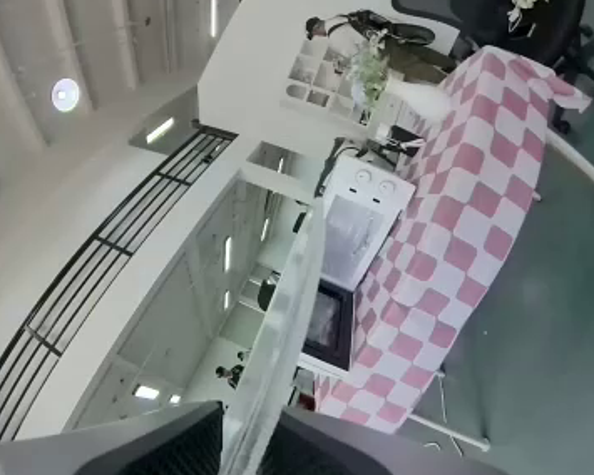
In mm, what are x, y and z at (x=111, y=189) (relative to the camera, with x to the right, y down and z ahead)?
(-2595, -794, 3088)

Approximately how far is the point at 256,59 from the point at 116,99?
9.841ft

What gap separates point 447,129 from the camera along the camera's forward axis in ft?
2.33

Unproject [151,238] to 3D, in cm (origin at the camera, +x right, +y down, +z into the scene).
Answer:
(-170.2, -4.0, 271.6)

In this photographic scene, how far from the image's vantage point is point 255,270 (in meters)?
5.41

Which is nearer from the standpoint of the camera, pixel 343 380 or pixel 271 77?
pixel 343 380

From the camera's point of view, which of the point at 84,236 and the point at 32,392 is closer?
the point at 32,392

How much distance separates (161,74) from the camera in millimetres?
4665

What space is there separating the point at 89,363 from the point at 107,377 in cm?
46.7

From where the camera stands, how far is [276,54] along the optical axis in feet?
9.93

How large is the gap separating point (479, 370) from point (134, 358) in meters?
3.54

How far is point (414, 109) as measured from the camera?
0.76 metres

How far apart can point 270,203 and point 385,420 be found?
4718mm

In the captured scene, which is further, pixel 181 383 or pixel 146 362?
pixel 181 383

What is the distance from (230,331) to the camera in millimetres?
5176

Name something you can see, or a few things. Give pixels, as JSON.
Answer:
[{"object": "plate", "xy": [266, 383]}]

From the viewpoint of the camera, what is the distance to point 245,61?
317.4 cm

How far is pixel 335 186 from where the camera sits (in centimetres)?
81.1
